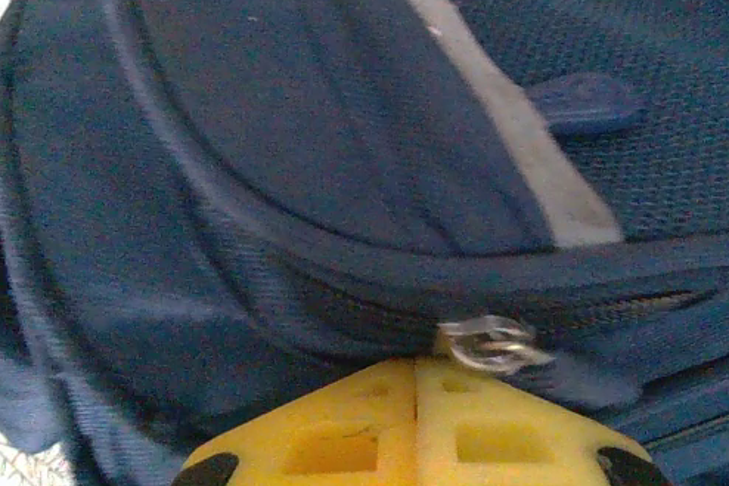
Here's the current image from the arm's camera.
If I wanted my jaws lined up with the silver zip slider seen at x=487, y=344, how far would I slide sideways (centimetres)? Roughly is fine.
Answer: right: 1 cm
